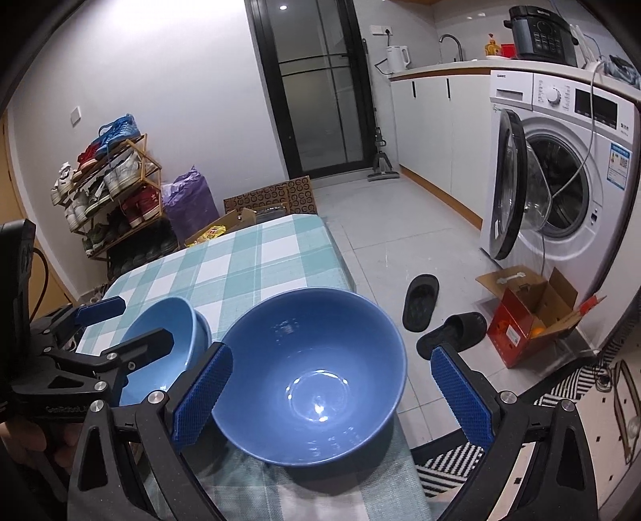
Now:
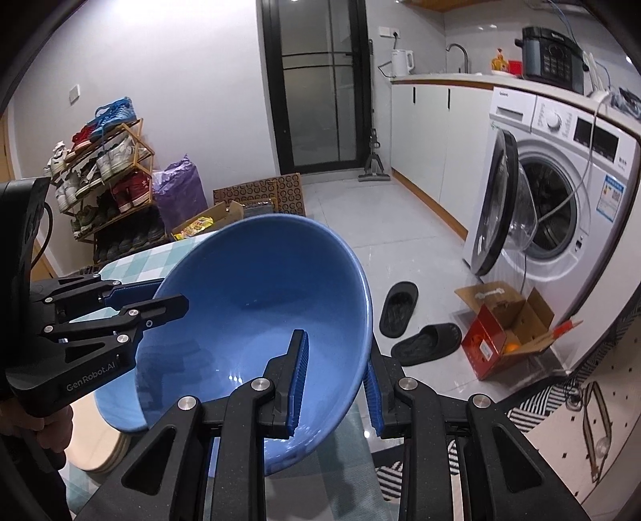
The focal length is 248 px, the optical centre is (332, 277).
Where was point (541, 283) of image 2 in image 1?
[561, 262]
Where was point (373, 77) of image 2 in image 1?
[371, 76]
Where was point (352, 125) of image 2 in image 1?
[356, 125]
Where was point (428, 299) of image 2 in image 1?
[449, 290]
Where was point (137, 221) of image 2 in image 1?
[149, 235]
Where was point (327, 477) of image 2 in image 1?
[362, 476]
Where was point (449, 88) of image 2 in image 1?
[447, 78]
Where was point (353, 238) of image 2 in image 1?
[369, 237]
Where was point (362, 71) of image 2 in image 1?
[359, 71]
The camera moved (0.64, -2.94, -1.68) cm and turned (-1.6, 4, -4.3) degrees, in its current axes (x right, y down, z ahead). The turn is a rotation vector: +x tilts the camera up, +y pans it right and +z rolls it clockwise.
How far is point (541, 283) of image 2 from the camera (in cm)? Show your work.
Match in image 1: (561, 262)
Lens distortion: too large to triangulate
Depth ≈ 62.4 cm
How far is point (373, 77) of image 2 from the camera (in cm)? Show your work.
Match in image 1: (371, 76)
Lens distortion: too large to triangulate
Depth ≈ 140.9 cm
